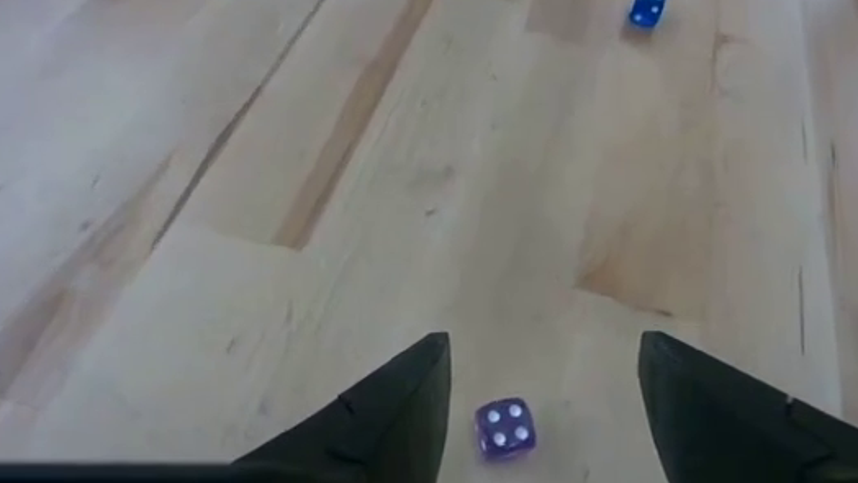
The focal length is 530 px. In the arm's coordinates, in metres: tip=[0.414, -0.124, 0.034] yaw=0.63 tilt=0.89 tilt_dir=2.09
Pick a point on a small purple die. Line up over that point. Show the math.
Small purple die: at (505, 426)
Going straight down, the gripper lands at: (518, 402)
Error right in the picture ≈ -0.003 m
Error up in the picture ≈ -0.006 m
Picture right, in the arm's axes = (cos(yaw), sin(yaw)) = (cos(0.63), sin(0.63)) = (0.808, 0.589)
Picture up, in the arm's axes = (-sin(yaw), cos(yaw)) = (-0.589, 0.808)
Move = error right * picture right + error up * picture up = -0.003 * (0.808, 0.589) + (-0.006) * (-0.589, 0.808) = (0.001, -0.007) m
Goal = tip + move = (0.414, -0.124) + (0.001, -0.007) = (0.415, -0.131) m
Distance to move = sqrt(0.001^2 + (-0.007)^2) = 0.007 m
Lined up already (within 0.02 m)? 0.007 < 0.02, so yes
